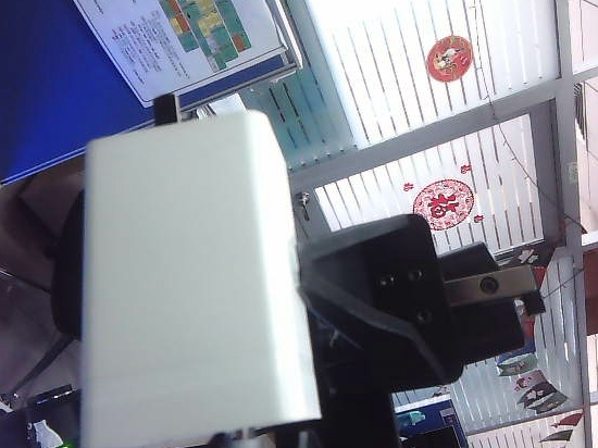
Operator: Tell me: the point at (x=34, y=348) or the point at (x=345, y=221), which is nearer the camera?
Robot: the point at (x=34, y=348)
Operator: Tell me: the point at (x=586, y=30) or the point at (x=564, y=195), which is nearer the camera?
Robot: the point at (x=564, y=195)
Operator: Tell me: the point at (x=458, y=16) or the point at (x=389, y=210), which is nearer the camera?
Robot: the point at (x=458, y=16)
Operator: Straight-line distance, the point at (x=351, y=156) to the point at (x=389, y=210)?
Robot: about 0.35 metres
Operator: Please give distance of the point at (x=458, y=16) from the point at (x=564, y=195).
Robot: about 0.93 metres
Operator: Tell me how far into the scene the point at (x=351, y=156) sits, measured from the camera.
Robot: about 2.04 metres
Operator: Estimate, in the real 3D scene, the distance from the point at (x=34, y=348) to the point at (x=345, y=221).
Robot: about 1.31 metres
